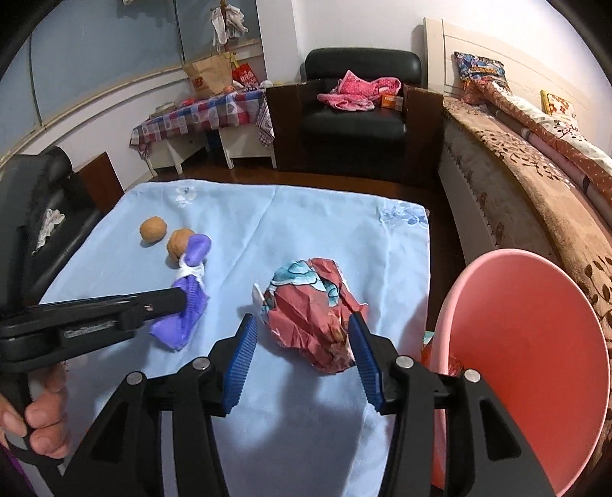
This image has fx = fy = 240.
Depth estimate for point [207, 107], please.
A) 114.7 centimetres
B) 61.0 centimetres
A

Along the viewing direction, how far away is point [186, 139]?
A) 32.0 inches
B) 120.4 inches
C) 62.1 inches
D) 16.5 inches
C

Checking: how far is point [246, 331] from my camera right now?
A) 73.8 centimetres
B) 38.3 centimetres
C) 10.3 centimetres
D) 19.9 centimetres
C

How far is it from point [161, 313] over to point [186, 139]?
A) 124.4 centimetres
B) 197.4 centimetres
B

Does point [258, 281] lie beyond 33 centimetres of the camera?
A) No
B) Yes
A

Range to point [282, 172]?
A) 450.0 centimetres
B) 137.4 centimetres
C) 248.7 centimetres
B

